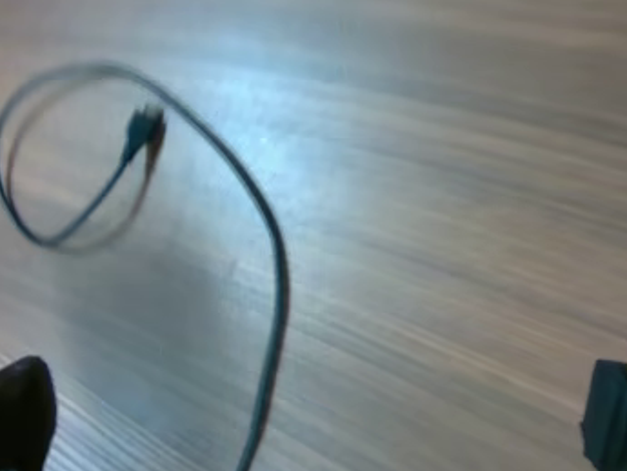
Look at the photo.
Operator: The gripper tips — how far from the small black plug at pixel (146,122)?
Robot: Looks like 41cm.
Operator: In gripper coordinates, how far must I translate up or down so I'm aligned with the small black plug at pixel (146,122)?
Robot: The gripper should go 9cm down.
